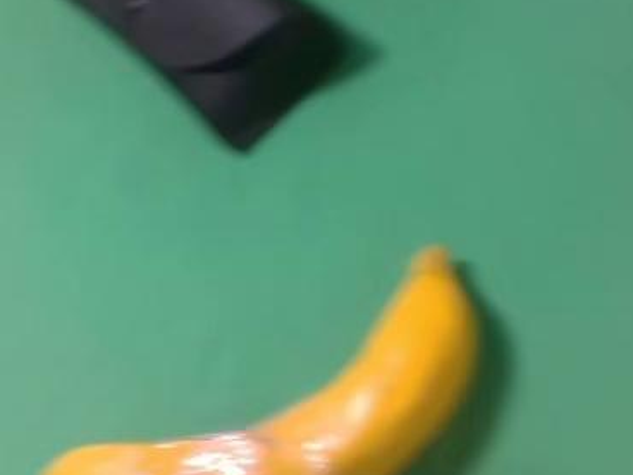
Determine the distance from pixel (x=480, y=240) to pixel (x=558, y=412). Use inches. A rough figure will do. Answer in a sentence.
The 3D distance between pixel (x=480, y=240) and pixel (x=558, y=412) comes to 3 in.

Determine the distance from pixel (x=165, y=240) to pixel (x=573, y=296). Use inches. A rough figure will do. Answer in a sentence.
The 3D distance between pixel (x=165, y=240) and pixel (x=573, y=296) comes to 7 in.

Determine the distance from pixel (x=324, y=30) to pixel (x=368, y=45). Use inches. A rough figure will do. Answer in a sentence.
The 3D distance between pixel (x=324, y=30) and pixel (x=368, y=45) comes to 1 in.

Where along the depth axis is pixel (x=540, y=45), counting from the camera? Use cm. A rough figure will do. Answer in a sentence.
Looking through the camera, pixel (x=540, y=45) is about 43 cm away.

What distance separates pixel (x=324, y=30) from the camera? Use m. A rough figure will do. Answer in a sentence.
The camera is separated from pixel (x=324, y=30) by 0.45 m.

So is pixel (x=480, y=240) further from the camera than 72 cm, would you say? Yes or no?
No

